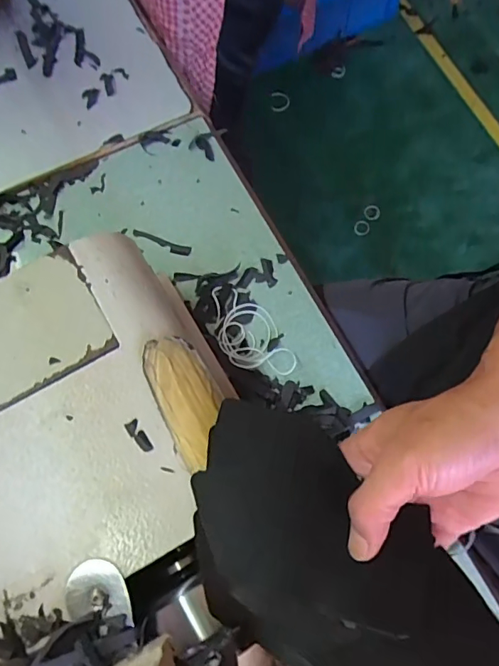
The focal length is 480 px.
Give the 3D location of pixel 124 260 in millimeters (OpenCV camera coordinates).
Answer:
(-95, -54, 365)

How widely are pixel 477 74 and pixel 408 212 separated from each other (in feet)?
3.836

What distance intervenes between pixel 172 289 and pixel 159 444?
0.739 feet

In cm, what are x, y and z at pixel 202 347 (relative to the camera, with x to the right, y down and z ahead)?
(-4.6, 1.4, 47.4)

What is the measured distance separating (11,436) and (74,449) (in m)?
0.043

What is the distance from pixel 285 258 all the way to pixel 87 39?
0.422 m

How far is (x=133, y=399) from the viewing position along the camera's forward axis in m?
0.321

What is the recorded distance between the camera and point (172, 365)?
0.330 meters

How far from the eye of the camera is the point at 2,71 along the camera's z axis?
629 millimetres

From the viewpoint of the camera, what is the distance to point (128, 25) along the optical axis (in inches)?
26.07

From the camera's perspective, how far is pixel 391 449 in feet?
0.815

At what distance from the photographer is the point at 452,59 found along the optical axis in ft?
7.795

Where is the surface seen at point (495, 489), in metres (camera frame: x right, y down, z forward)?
(0.130, 0.083, 0.256)

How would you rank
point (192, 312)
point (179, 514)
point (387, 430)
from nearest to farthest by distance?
point (387, 430) < point (179, 514) < point (192, 312)

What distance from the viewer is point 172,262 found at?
20.72 inches

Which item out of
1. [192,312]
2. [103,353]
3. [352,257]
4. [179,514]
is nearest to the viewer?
[179,514]

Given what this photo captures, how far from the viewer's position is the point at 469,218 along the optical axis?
163.8 centimetres

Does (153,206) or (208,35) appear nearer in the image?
(153,206)

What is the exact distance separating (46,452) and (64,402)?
0.109 feet

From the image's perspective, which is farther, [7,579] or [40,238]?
[40,238]

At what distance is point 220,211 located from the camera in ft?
1.806

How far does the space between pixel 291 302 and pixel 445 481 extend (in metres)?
0.290

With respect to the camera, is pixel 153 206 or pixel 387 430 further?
pixel 153 206
